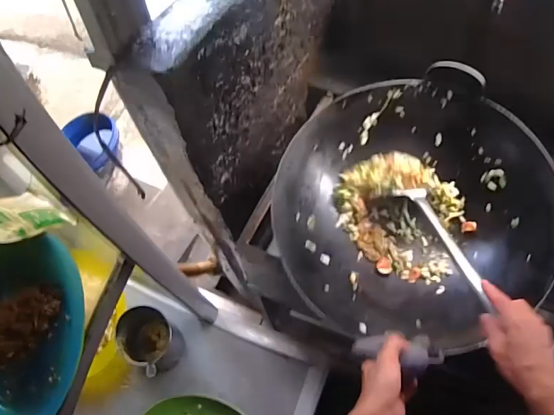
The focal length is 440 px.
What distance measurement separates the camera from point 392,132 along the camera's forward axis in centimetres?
77.4

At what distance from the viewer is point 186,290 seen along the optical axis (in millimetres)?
538

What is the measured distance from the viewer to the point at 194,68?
0.51 metres

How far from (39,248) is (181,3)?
34.7 cm

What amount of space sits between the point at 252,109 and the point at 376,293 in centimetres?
36.1

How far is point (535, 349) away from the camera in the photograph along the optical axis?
38.7 centimetres

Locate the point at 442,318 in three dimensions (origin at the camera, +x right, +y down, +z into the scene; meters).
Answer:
(0.251, 0.173, 0.622)

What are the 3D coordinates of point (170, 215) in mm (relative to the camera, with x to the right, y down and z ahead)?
(-431, 32, 1723)

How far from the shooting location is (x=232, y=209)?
78.0 cm

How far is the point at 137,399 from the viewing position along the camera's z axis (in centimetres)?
63.5

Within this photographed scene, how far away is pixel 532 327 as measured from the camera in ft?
1.34

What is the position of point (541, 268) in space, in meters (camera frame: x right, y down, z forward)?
(0.403, 0.095, 0.575)

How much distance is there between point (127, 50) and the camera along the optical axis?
483mm

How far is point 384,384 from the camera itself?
0.45 meters
